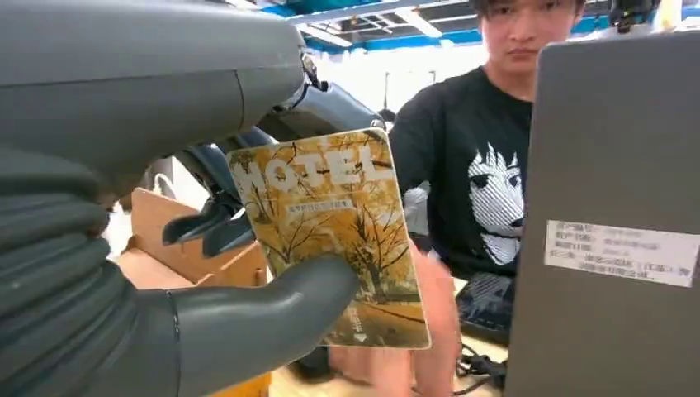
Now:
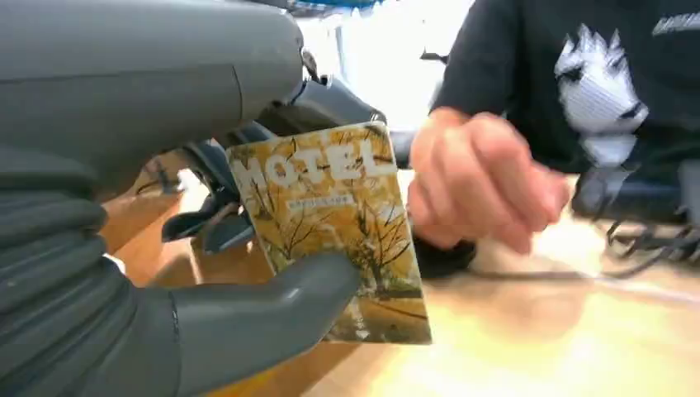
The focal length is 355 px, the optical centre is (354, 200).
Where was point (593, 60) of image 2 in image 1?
[496, 174]
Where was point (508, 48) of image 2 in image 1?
[430, 150]
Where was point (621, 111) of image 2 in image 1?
[512, 219]
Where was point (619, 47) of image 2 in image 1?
[516, 167]
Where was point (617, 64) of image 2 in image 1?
[512, 180]
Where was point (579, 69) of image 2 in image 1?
[485, 179]
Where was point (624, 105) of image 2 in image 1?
[515, 214]
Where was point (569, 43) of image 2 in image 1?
[478, 156]
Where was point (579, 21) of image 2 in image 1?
[487, 140]
